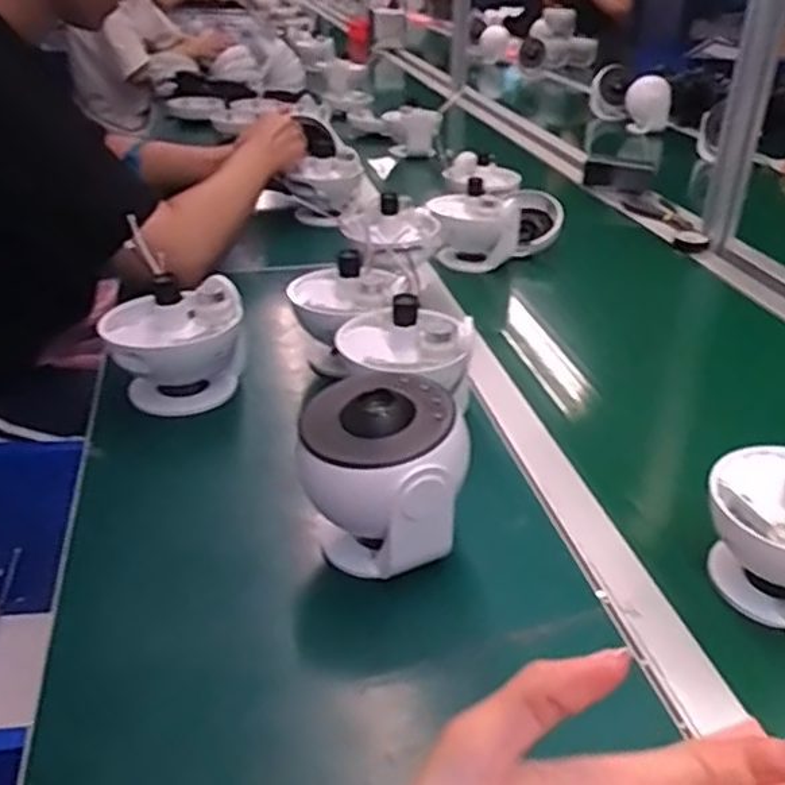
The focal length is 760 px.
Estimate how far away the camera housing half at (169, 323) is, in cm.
70.5
